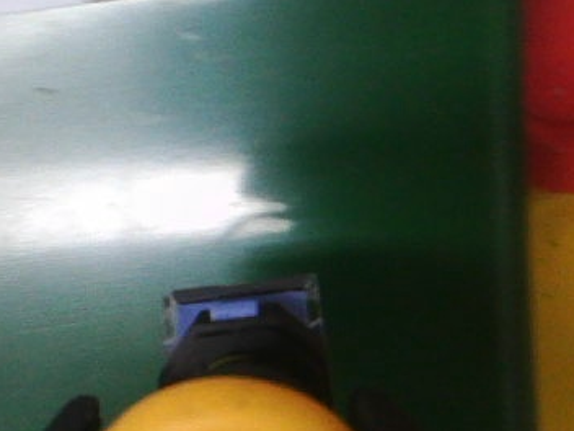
Depth of the spot at pixel column 39, row 186 from the viewer?
about 210mm
What's the camera's distance to the spot at pixel column 364, row 332?
about 208mm
Tell me if the spot at pixel column 229, row 222 is nearer to the camera than 100mm. Answer yes or no.
no
Work out how far the spot at pixel column 421, row 345 is from the camera's viewpoint.
about 208mm
Please compute the straight-line distance between the spot at pixel column 421, row 345 and the spot at pixel column 105, row 255.
about 86mm
From this vantage point, how far off is the spot at pixel column 364, row 222?
about 207mm
